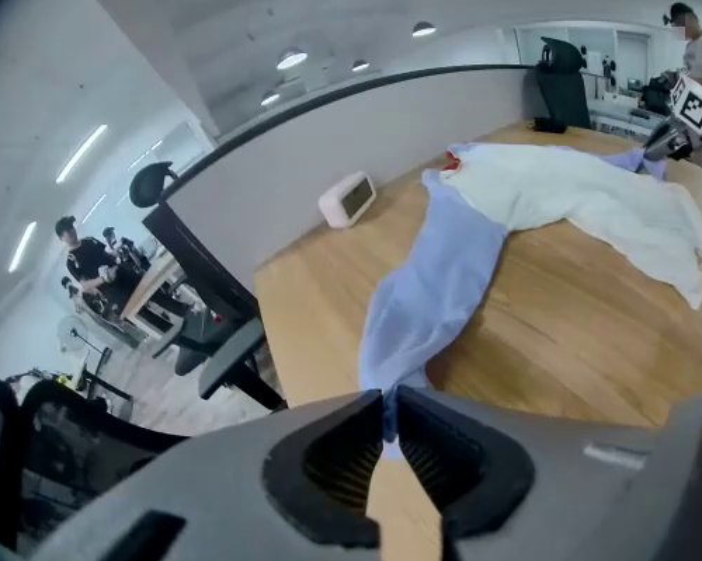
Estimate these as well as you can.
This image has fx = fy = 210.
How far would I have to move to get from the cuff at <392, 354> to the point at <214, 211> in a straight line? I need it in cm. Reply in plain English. Straight-line distance, the cuff at <392, 354> to the point at <214, 211>: 43 centimetres.
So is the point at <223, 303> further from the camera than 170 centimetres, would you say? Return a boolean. False
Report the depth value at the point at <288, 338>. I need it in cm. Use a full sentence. The distance between the lens and the point at <288, 338> is 29 centimetres.
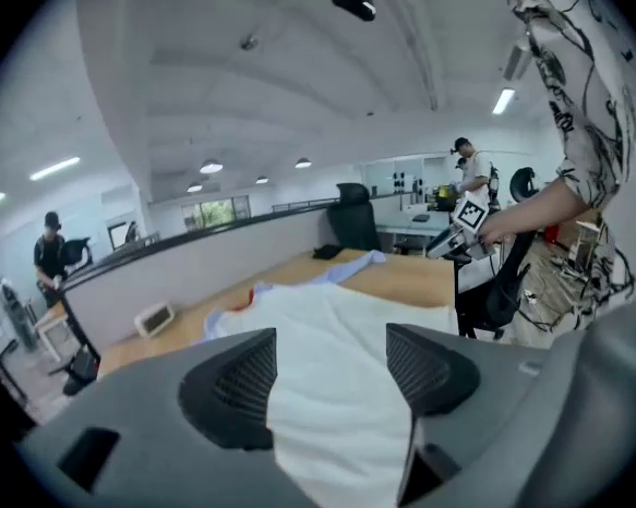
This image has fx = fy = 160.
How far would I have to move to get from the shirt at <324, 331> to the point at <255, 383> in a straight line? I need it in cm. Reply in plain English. Straight-line distance, the shirt at <324, 331> to the point at <255, 383>: 35 centimetres.
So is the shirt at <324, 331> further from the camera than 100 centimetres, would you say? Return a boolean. False
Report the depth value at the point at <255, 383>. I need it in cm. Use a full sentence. The distance between the lens and the point at <255, 383> is 7 centimetres.
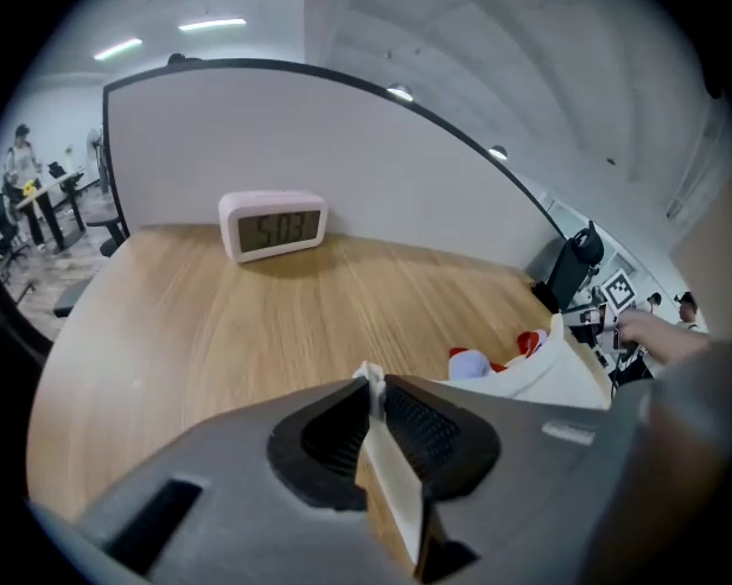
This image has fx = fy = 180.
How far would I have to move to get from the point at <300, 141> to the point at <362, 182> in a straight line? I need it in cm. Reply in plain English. Straight-line distance, the point at <300, 141> to the point at <362, 182>: 11 centimetres.
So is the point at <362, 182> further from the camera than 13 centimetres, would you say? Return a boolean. True
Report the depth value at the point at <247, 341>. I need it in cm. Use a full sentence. The distance between the lens and the point at <247, 341> is 14 centimetres.
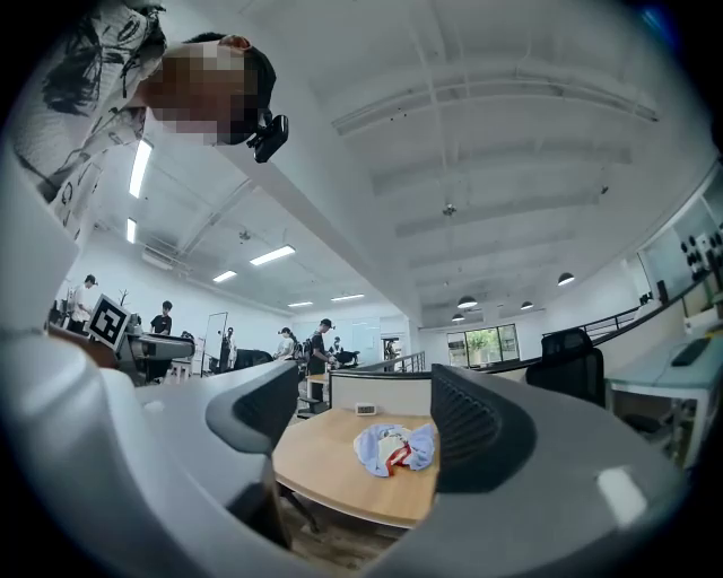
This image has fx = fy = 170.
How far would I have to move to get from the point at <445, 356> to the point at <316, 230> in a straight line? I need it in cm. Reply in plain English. Straight-line distance, the point at <445, 356> to the point at <316, 230>: 552 centimetres.
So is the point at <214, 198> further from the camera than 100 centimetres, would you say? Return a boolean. True
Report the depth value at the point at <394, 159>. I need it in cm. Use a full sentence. The distance between the lens and the point at <394, 159> is 215 centimetres.
